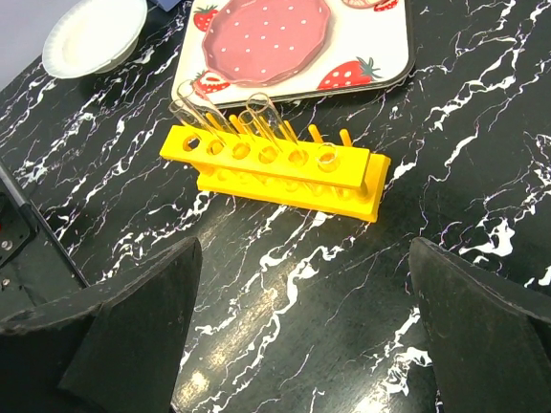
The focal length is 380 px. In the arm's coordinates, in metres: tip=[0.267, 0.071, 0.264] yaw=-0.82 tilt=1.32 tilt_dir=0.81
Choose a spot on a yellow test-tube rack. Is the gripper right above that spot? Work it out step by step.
Yellow test-tube rack: at (322, 176)
Spot straight below the gripper: (369, 322)
Gap right in the image ≈ -0.025 m
Gap up in the image ≈ 0.120 m
Image right, in the arm's axes = (cos(yaw), sin(yaw)) = (cos(-0.82), sin(-0.82)) = (0.682, -0.731)
Image up, in the arm's axes = (-sin(yaw), cos(yaw)) = (0.731, 0.682)
Move = gap right × image right + gap up × image up = -0.025 × (0.682, -0.731) + 0.120 × (0.731, 0.682) = (0.071, 0.100) m
Target = tip + move = (0.267, 0.071) + (0.071, 0.100) = (0.338, 0.171) m
Length of the move = √(0.071² + 0.100²) = 0.123 m
Lined up (within 0.02 m)? 0.123 ≥ 0.02, so no
